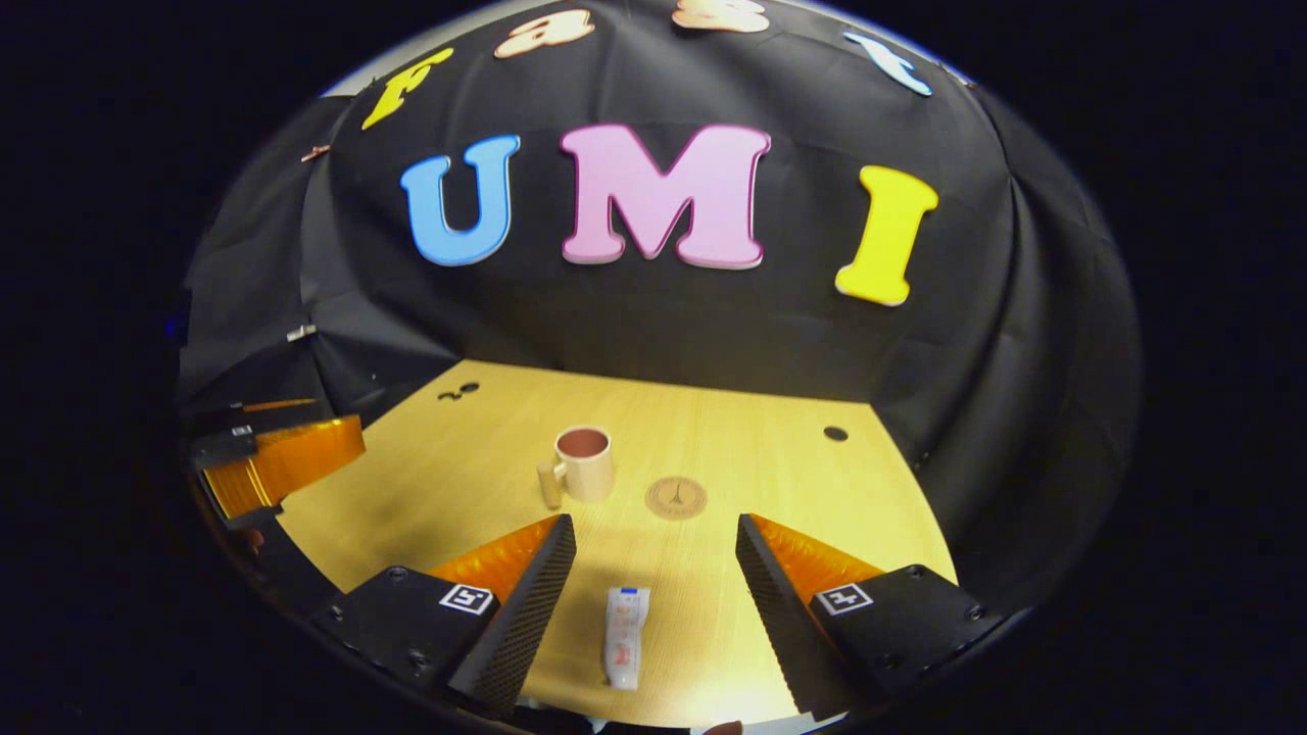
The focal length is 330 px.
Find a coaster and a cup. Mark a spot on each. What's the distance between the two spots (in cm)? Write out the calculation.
Coaster: pixel (675, 498), depth: about 43.3 cm
Cup: pixel (586, 464), depth: about 38.9 cm
Difference across the image: about 13.4 cm
Depth difference = 43.3 - 38.9 = 4.4 cm
Straight-line distance = sqrt(difference across the image^2 + depth difference^2) = sqrt(13.4^2 + 4.4^2) = 14.1 cm
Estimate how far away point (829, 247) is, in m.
0.47
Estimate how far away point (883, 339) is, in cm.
54.9
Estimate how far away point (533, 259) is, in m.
0.57
